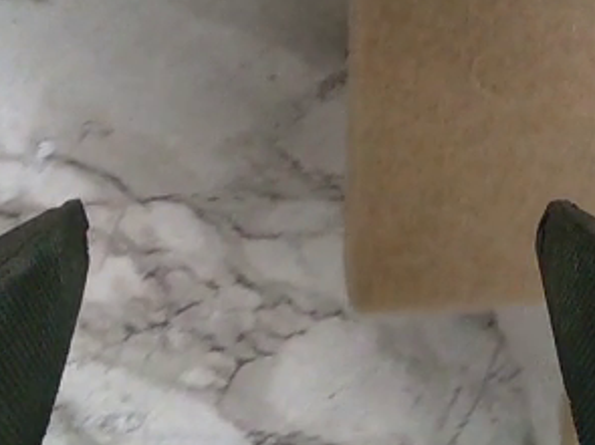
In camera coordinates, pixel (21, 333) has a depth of 121 millimetres.
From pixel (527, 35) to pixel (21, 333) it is 154 millimetres.
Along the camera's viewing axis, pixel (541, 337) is 337 millimetres out.
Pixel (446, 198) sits 209 millimetres from the camera.
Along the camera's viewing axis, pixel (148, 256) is 258 millimetres out.
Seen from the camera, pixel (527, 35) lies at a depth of 212 millimetres.
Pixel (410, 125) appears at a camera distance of 203 millimetres.
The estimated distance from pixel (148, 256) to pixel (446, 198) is 101 millimetres.
